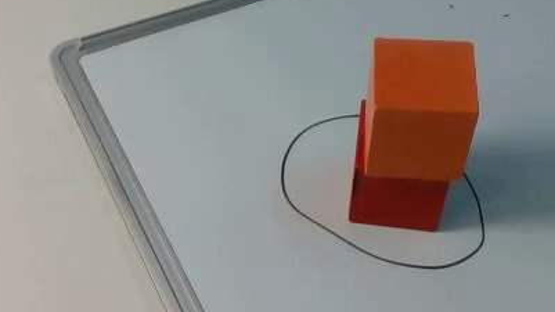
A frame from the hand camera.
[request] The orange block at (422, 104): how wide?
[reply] 51 millimetres
